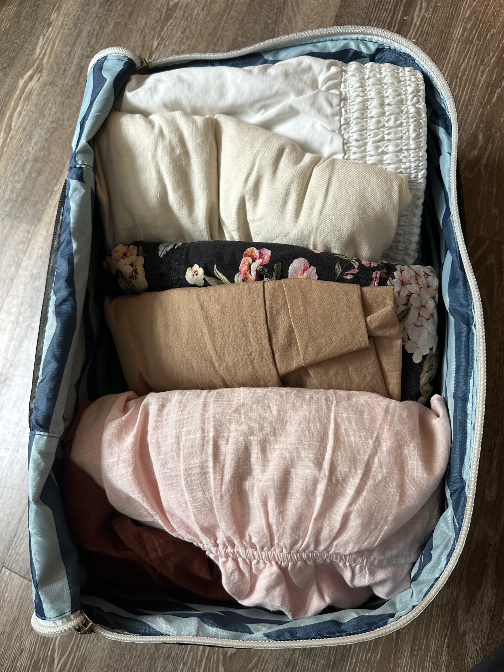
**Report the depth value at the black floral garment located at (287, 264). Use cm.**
Roughly 46.6 cm from the viewpoint.

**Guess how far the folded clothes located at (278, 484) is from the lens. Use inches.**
Around 17.0 in.

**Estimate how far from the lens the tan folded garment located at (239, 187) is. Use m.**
About 0.474 m from the camera.

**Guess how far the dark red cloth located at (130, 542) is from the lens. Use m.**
0.462 m from the camera.

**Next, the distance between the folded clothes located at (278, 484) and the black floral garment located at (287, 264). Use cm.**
About 13.8 cm apart.

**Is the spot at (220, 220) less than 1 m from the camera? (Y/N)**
Y

